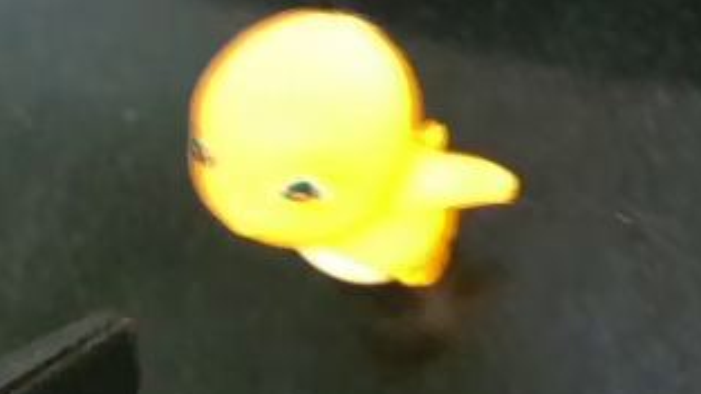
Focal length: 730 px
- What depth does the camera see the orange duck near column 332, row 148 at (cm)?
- ~19.5 centimetres
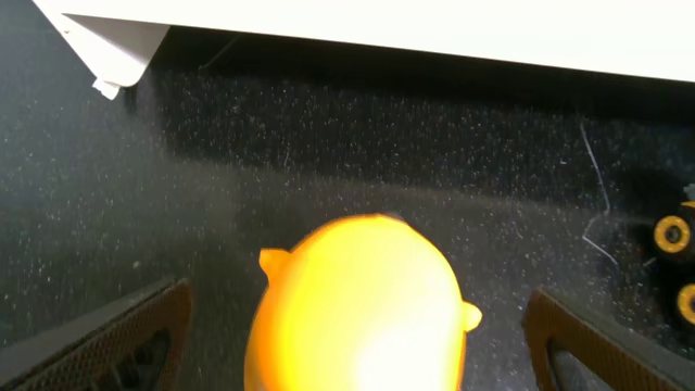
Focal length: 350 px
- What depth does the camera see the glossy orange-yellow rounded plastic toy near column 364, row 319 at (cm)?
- ~7.9 centimetres
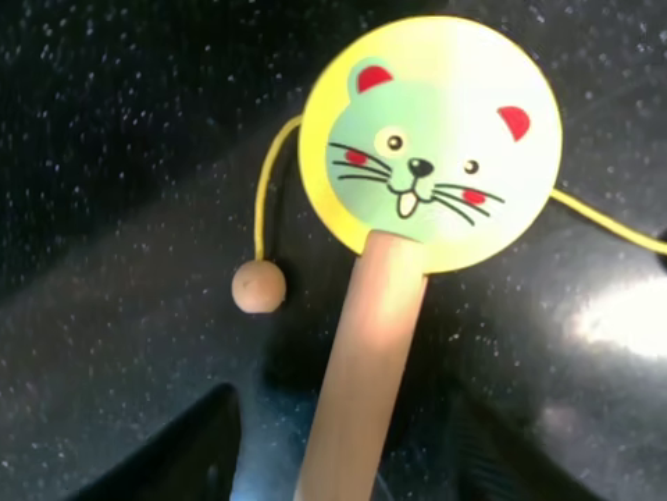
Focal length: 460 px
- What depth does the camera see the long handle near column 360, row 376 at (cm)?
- ~8.5 centimetres
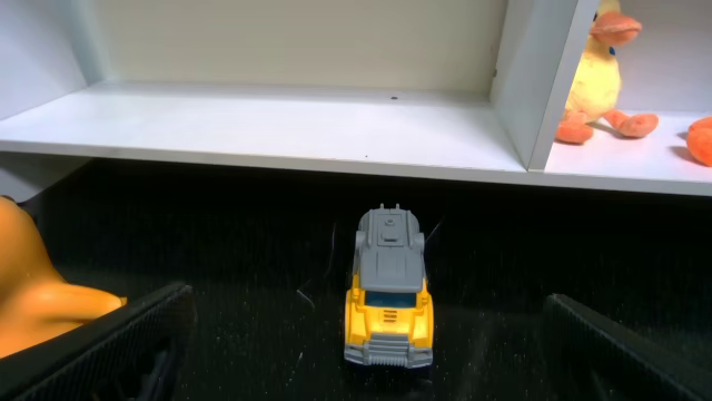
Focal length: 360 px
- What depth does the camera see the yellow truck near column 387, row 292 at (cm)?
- ~22.0 centimetres
